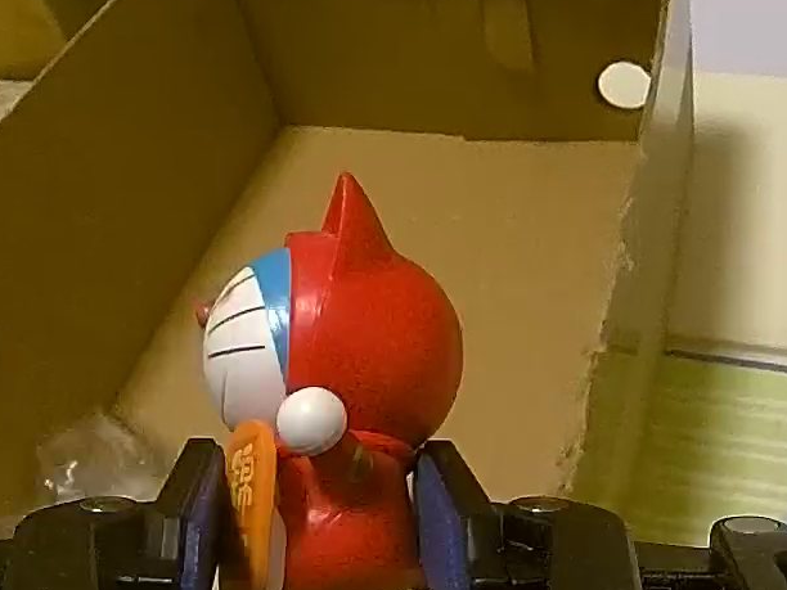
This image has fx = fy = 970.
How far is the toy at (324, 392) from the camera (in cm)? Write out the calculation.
Physical size ≈ 3.7 cm
Edge pixels: (216, 402), (459, 380)
Size in the image = sqrt((459 - 216)^2 + (402 - 380)^2) = 244 px
Depth = focal length * physical size / size in the image = 970 * 3.7 / 244 = 14.7 cm
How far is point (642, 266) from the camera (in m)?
0.24
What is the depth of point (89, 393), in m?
0.37
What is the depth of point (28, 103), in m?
0.34
